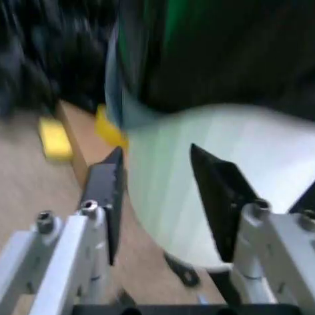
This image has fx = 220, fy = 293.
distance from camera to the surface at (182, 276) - 19.3 inches
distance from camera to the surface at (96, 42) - 27.2 inches
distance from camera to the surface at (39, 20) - 23.7 inches
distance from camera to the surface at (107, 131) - 24.2 inches
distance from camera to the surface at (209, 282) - 20.7 inches
